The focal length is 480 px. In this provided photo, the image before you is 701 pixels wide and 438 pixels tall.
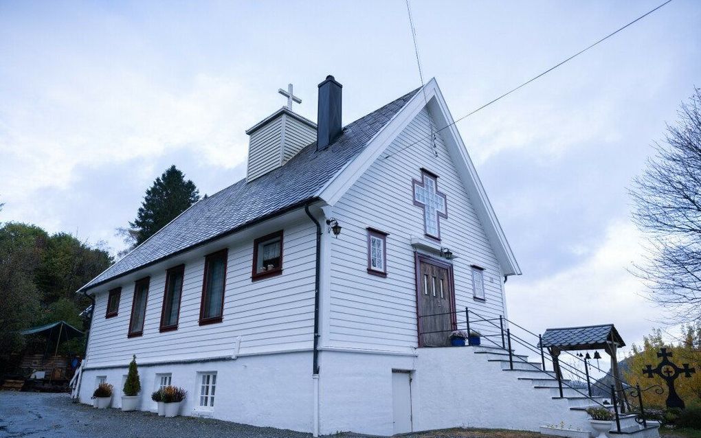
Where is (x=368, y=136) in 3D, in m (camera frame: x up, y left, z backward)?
(2.01, -0.44, -11.82)

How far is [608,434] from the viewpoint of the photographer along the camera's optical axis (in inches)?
329

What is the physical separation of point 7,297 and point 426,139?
22492mm

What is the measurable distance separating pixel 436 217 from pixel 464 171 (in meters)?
2.33

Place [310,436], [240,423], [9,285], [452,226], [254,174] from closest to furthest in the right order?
[310,436]
[240,423]
[452,226]
[254,174]
[9,285]

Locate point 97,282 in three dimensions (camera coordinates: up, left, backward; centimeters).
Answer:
(-237, 941, -1803)

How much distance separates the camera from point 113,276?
54.9 ft

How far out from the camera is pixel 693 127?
1202 cm

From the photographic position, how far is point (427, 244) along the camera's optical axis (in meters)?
12.3

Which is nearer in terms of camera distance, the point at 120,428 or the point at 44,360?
the point at 120,428

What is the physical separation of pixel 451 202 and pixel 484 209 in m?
1.43

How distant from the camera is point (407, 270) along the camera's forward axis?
38.6ft

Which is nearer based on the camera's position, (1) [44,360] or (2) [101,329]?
(2) [101,329]

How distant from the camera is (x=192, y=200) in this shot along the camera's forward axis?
48344mm

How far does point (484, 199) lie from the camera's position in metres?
15.1

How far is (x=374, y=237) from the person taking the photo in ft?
36.6

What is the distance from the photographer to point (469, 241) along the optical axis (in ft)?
48.1

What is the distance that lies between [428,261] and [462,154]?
12.8 feet

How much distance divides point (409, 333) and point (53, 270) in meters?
37.6

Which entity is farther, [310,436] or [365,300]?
[365,300]

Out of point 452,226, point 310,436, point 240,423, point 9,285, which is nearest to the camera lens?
point 310,436

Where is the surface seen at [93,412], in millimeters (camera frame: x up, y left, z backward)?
(-5475, 7284, -13695)

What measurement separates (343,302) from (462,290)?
510 centimetres
